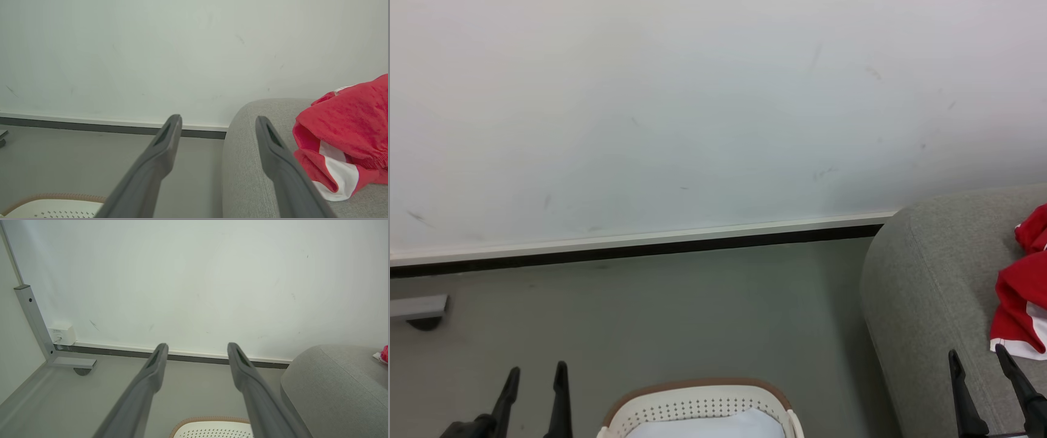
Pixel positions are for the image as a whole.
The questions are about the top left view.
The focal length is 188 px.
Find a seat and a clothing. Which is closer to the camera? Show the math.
Seat: at (251, 170), depth ≈ 30.8 cm
Clothing: at (382, 128), depth ≈ 21.6 cm
Comparison: 21.6 < 30.8
Answer: clothing
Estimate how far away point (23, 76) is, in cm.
69.4
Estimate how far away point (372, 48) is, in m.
0.633
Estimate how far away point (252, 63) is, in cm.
66.6
